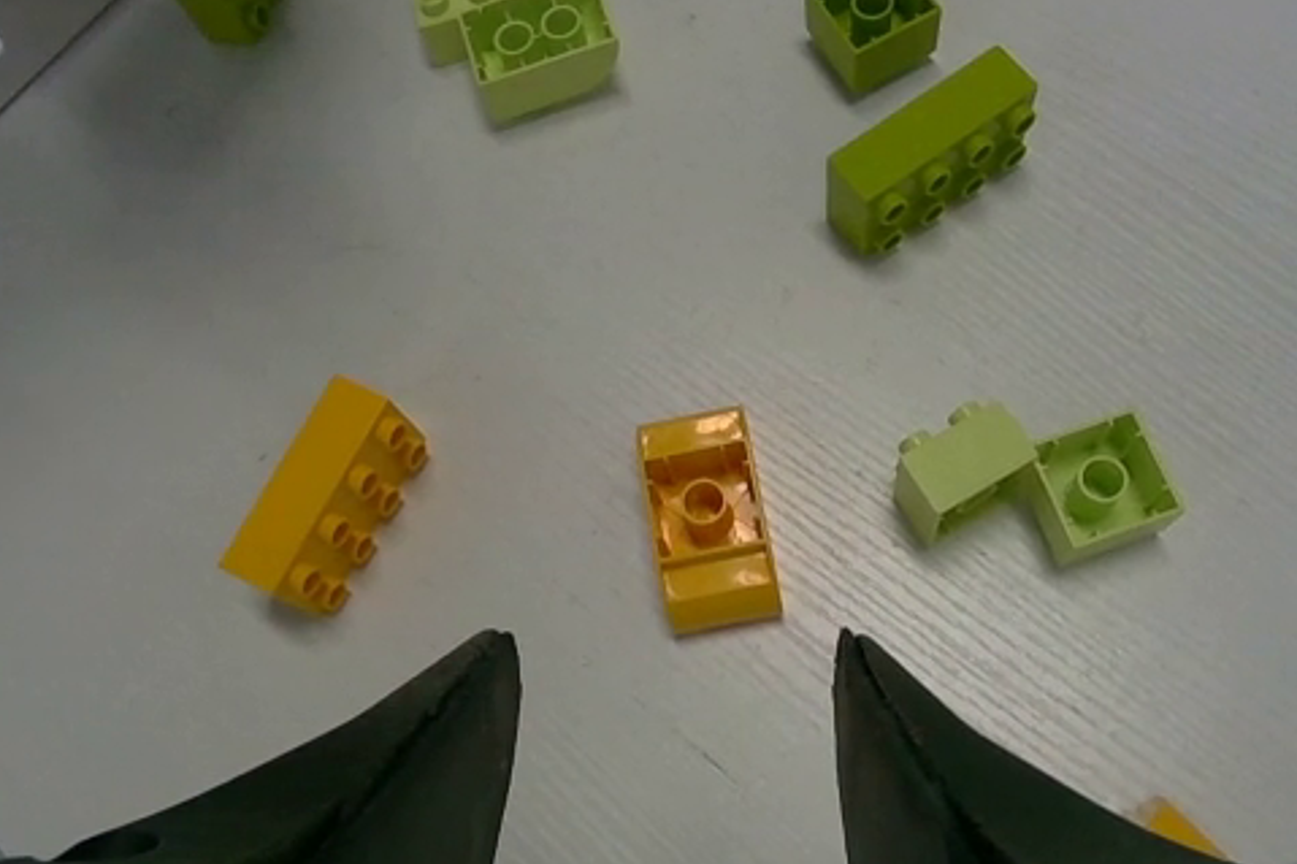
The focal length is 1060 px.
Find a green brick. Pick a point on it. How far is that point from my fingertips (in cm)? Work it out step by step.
Where the fingertips would meet: pixel (673, 659), depth ≈ 14.9 cm
Green brick: pixel (954, 139), depth ≈ 30.6 cm
Ahead = object depth - fingertip depth = 30.6 - 14.9 = 15.7 cm
Right of the fingertips ≈ 7.5 cm
Down from the fingertips ≈ -13.3 cm
Total distance = √(ahead² + right² + down²) = √(15.7² + 7.5² + (-13.3)²) = 21.9 cm
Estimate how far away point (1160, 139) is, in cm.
33.4
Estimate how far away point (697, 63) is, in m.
0.359
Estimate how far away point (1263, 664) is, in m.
0.286
